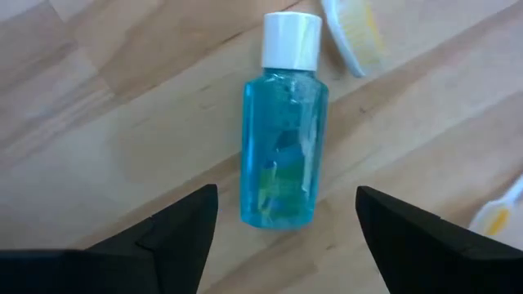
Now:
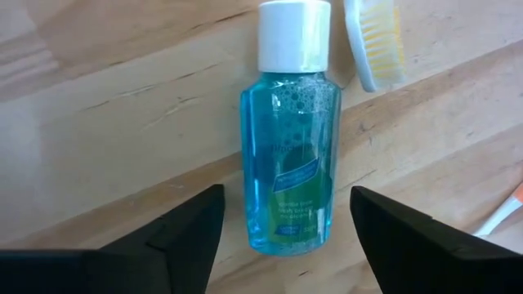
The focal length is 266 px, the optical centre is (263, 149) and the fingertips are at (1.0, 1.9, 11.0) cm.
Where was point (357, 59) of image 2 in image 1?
[342, 51]
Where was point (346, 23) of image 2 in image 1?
[328, 23]
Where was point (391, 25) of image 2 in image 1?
[366, 18]
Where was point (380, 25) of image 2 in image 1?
[356, 20]
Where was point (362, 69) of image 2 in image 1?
[348, 59]
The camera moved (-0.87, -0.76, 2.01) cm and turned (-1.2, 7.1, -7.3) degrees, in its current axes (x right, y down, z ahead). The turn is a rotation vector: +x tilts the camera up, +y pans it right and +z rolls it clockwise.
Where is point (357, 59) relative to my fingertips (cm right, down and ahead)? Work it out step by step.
Same point in image 1: (342, 51)
Lens distortion: small
Without the rotation = (342, 51) rotated by (1.2, -7.1, 7.3) degrees = (319, 56)
Disparity in x = 319 - 357 = -38 px
Pixels from centre = 319 - 263 = 56 px
Depth = (focal length × move right - pixels from centre × move ahead) / disparity = (266 × (-0.87) - 56 × 2.01) / (-38) = (-231.42 - 112.56) / (-38) = -343.98 / (-38) = 9.1 cm
Right of the camera = (x - centre x) × depth / focal length = (357 - 263) × 9.1 / 266 = 3.2 cm
Down from the camera = (y - centre y) × depth / focal length = (59 - 149) × 9.1 / 266 = -3.1 cm
From the fingertips = (right, down, depth) - fingertips = (3.2, -3.1, 9.1) - (1.0, 1.9, 11.0) = (2.2, -5.0, -1.9) cm
Between the fingers? no
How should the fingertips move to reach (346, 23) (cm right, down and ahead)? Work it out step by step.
Same point in image 1: (328, 23)
Lens distortion: small
Without the rotation = (328, 23) rotated by (1.2, -7.1, 7.3) degrees = (310, 27)
Disparity in x = 310 - 346 = -36 px
Pixels from centre = 310 - 263 = 47 px
Depth = (focal length × move right - pixels from centre × move ahead) / disparity = (266 × (-0.87) - 47 × 2.01) / (-36) = (-231.42 - 94.47) / (-36) = -325.89 / (-36) = 9.1 cm
Right of the camera = (x - centre x) × depth / focal length = (346 - 263) × 9.1 / 266 = 2.8 cm
Down from the camera = (y - centre y) × depth / focal length = (23 - 149) × 9.1 / 266 = -4.3 cm
From the fingertips = (right, down, depth) - fingertips = (2.8, -4.3, 9.1) - (1.0, 1.9, 11.0) = (1.8, -6.2, -1.9) cm
Between the fingers? no
